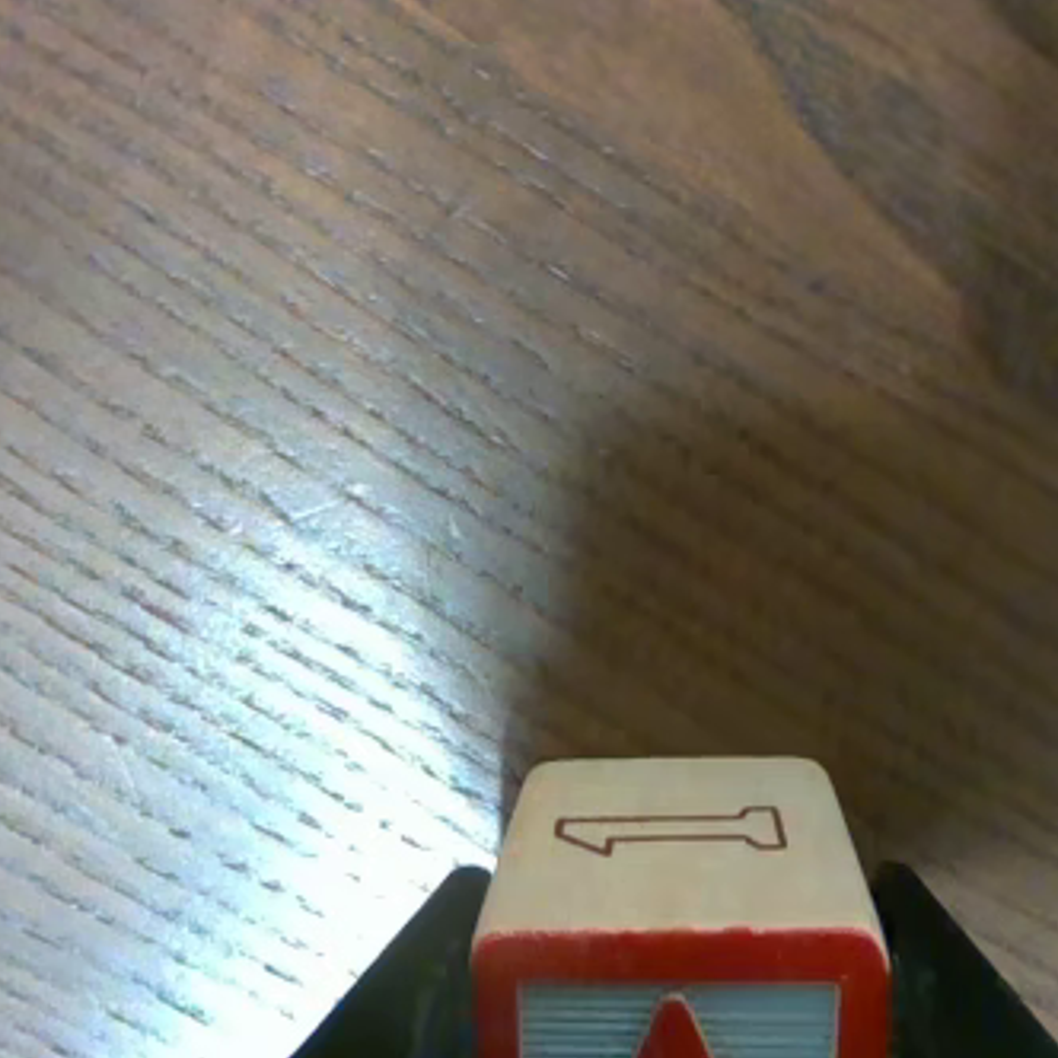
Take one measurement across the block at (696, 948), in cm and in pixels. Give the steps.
Real size ≈ 2.8 cm
Edges: (473, 948), (884, 948)
Size in the image = 884 - 473 = 411 px
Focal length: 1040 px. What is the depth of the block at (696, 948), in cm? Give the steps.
Distance = focal length · real size / size in the image = 1040 · 2.8 / 411 = 7.1 cm
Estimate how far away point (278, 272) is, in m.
0.092
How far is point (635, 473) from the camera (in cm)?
9.5
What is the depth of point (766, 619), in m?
0.098
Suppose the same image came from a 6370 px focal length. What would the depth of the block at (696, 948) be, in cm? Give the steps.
Distance = focal length · real size / size in the image = 6370 · 2.8 / 411 = 43.4 cm
